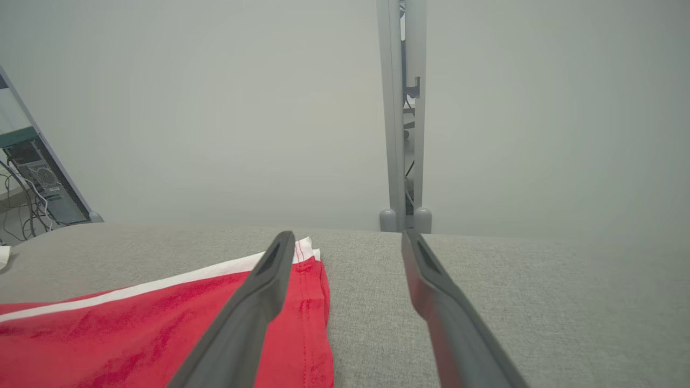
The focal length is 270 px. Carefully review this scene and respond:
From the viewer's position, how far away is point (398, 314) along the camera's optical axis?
7.95 inches

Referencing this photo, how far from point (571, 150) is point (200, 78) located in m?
0.727

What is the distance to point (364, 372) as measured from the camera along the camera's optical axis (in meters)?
0.166

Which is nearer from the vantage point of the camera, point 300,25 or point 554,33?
point 554,33

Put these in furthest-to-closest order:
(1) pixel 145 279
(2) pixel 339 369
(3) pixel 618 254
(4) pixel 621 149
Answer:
(4) pixel 621 149, (1) pixel 145 279, (3) pixel 618 254, (2) pixel 339 369

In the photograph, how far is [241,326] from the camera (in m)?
0.067

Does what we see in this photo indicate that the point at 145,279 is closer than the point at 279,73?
Yes

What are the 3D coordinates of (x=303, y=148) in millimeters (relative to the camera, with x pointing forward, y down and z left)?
(576, -143, 91)

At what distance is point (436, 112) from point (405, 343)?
426mm

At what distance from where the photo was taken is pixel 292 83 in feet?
1.684

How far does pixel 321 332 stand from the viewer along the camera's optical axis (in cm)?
18.7

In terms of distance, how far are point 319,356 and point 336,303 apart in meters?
0.051

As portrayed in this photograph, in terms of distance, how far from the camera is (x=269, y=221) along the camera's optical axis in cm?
69.4

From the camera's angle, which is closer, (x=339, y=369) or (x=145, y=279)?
(x=339, y=369)

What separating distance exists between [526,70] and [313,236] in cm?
42.5

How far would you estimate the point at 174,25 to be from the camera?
50.9 cm

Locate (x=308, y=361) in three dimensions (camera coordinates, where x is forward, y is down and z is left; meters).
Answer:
(0.170, 0.096, 0.024)

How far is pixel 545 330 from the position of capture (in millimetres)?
177

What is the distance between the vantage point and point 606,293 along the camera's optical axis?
7.77 inches

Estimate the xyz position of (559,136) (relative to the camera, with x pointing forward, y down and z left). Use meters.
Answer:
(0.443, -0.133, -0.367)

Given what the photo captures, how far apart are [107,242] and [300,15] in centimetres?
47.8

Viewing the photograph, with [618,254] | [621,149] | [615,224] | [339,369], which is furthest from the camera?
[615,224]

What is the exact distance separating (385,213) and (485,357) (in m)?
0.551
